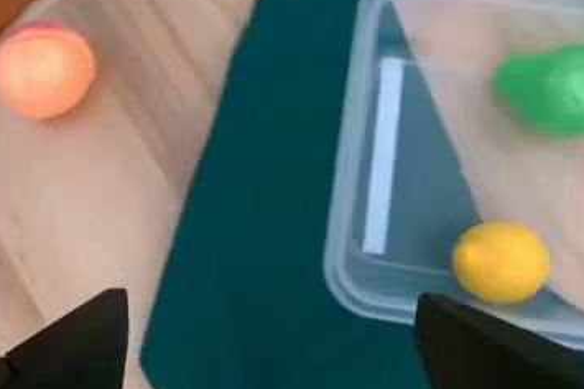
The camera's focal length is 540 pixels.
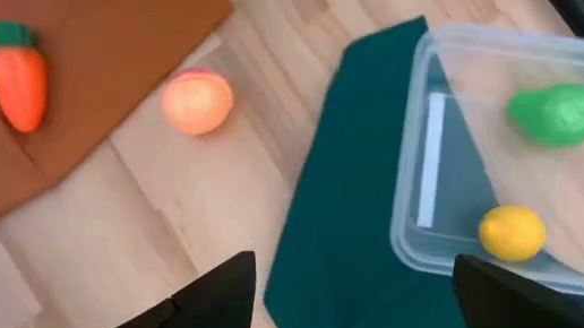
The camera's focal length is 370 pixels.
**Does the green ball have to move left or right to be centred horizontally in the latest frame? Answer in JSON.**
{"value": "left"}

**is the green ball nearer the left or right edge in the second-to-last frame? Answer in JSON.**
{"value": "right"}

